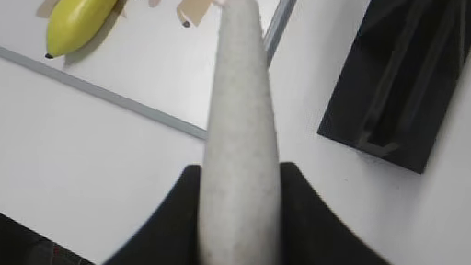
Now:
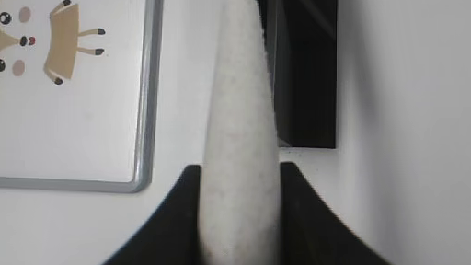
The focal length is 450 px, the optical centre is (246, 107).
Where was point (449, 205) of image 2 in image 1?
out of view
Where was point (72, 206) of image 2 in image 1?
[161, 138]
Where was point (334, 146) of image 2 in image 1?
[422, 170]
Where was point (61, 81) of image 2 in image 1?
[188, 25]
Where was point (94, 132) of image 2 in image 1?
[203, 80]
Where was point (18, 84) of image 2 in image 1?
[150, 14]
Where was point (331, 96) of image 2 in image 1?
[437, 125]
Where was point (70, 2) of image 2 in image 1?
out of view
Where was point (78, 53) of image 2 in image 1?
[212, 5]
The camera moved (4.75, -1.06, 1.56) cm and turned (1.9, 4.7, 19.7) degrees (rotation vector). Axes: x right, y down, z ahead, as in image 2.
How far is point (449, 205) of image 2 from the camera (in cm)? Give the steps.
Match in image 1: out of view, so can't triangulate
Depth ≈ 29.6 cm
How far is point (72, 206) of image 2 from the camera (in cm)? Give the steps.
Match in image 1: (161, 138)
Lens distortion: small
Corrected for the turn = (161, 138) rotated by (-1.9, -4.7, -19.7) degrees = (141, 187)
Disparity in x = 141 - 72 = 69 px
Pixels from centre = 141 - 246 = -105 px
Depth = (focal length × move right - pixels from centre × move ahead) / disparity = (450 × 4.75 - (-105) × 1.56) / 69 = (2137.5 - (-163.8)) / 69 = 2301.3 / 69 = 33.4 cm
